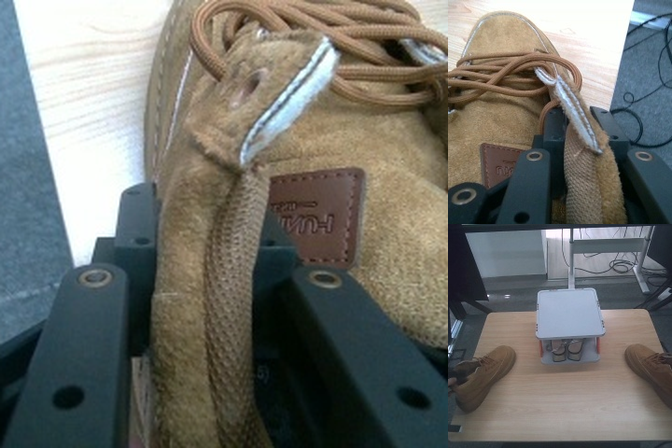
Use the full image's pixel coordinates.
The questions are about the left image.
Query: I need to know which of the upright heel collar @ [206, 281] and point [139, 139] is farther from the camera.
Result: Point [139, 139].
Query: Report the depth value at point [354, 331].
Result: 66 mm, roughly.
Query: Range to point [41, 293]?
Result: 755 mm or so.
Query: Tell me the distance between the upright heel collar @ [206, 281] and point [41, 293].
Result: roughly 775 mm
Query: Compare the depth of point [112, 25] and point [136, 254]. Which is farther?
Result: It would be point [112, 25].
